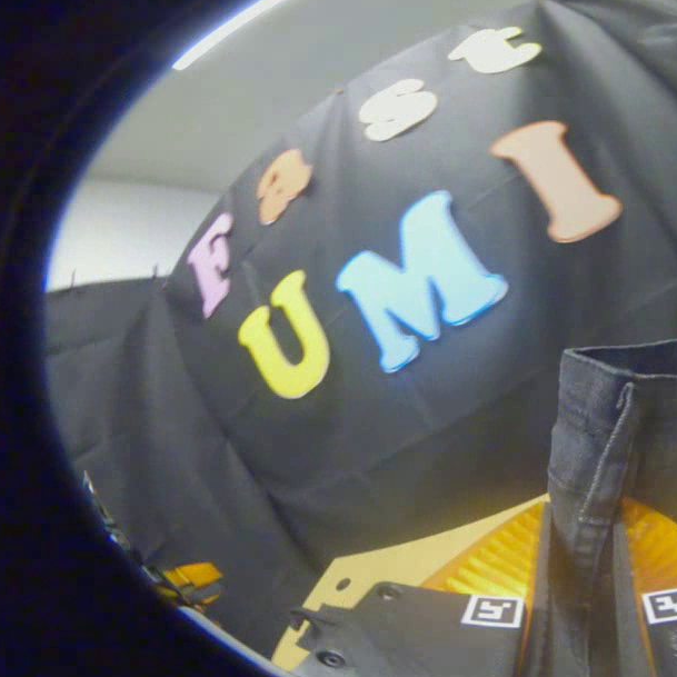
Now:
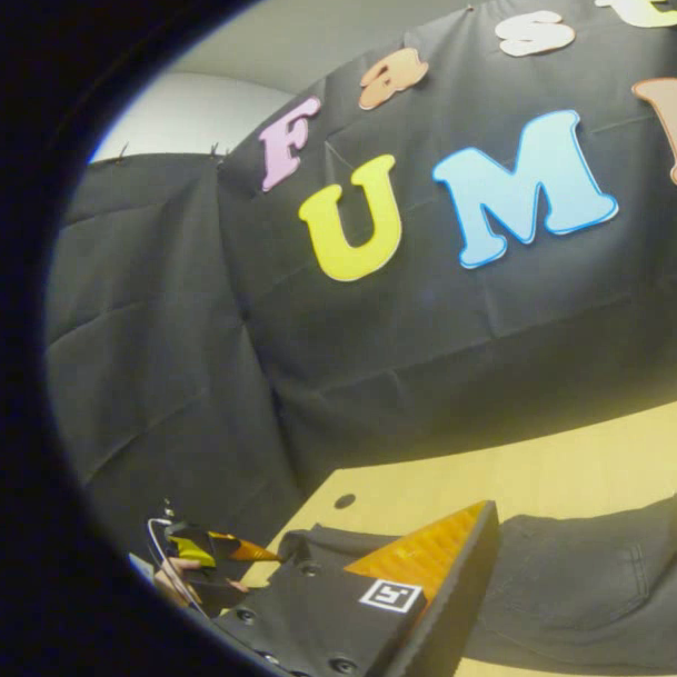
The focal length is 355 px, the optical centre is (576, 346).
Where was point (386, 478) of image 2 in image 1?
[374, 561]
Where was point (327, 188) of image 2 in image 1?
[256, 311]
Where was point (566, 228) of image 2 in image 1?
[463, 317]
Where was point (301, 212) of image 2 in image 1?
[241, 337]
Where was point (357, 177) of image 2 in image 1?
[276, 297]
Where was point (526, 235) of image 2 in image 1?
[431, 331]
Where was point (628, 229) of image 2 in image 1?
[524, 301]
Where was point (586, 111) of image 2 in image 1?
[456, 187]
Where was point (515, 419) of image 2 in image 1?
[478, 500]
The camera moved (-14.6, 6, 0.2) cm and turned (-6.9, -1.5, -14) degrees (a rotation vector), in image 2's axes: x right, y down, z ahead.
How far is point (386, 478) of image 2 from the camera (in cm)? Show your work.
Same point in image 1: (374, 561)
Lens distortion: too large to triangulate
Depth: about 61.8 cm
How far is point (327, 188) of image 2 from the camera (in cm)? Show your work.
Same point in image 1: (256, 311)
Lens distortion: too large to triangulate
Depth: about 65.8 cm
